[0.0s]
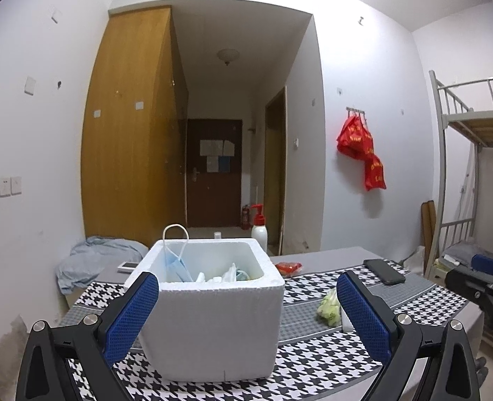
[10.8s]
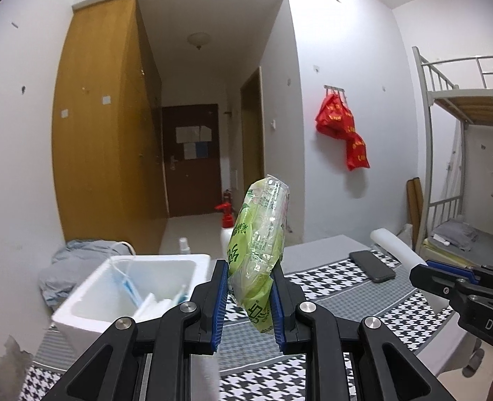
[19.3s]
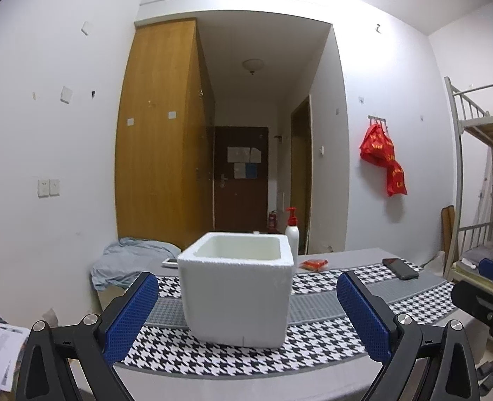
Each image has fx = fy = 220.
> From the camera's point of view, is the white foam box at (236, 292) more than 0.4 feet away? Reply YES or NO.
YES
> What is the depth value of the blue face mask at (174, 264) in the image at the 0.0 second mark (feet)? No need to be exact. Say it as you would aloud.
One foot
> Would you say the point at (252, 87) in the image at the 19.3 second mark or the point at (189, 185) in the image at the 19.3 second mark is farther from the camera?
The point at (252, 87) in the image at the 19.3 second mark
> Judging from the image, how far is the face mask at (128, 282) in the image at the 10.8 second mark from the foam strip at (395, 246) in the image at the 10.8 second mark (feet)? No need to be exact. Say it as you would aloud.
One foot
